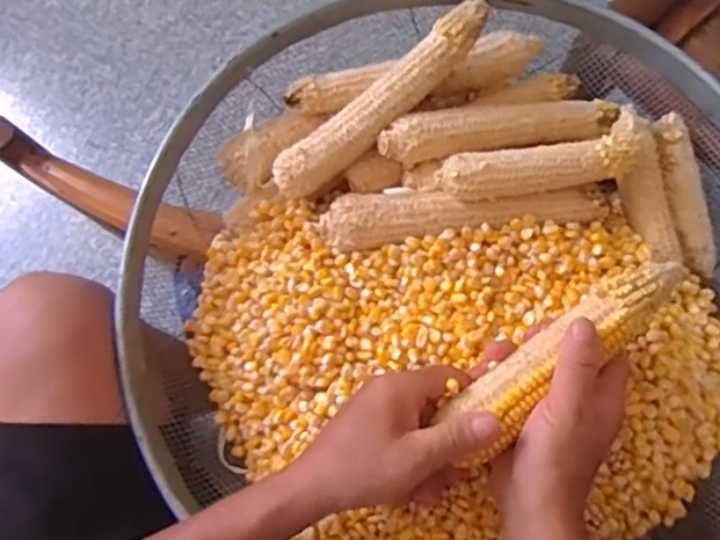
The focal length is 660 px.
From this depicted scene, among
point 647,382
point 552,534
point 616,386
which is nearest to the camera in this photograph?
point 552,534

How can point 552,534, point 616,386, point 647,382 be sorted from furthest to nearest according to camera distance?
point 647,382 → point 616,386 → point 552,534

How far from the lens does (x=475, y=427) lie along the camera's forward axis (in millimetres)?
400

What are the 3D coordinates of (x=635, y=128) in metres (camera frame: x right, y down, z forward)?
(0.218, -0.111, 0.514)

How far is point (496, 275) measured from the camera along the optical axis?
51.4 centimetres

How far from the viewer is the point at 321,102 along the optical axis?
53.2cm

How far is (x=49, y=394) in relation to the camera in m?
0.446

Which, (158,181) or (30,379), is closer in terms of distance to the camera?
(30,379)

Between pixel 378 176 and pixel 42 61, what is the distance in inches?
31.38

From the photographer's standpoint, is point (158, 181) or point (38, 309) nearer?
point (38, 309)

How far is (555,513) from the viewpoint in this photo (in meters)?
0.389

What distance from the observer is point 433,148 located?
514 millimetres

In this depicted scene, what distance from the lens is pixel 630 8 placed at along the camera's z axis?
69.8cm

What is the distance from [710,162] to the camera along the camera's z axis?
0.546 meters

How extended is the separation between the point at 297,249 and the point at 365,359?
10.5 cm

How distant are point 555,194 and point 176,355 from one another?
0.332m

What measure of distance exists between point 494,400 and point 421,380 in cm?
4.9

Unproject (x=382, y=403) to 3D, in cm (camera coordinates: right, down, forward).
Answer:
(1.5, 8.3, 40.7)

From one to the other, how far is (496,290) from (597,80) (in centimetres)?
32.7

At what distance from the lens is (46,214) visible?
101.0 centimetres

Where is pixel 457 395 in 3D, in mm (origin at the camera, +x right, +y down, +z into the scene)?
(66, 84, 437)

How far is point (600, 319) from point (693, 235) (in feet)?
0.507

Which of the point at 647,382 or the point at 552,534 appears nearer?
the point at 552,534
